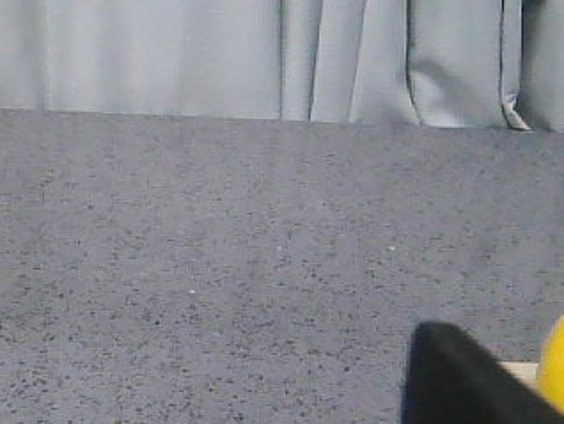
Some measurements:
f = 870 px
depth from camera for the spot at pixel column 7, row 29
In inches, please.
26.4 in
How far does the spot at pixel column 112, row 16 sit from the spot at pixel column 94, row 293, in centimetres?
27.4 cm
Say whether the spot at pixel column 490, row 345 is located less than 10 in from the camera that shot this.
no
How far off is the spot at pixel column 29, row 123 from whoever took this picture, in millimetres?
678 mm
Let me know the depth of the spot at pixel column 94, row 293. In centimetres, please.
49.3 cm
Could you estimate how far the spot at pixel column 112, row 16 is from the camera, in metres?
0.677 m
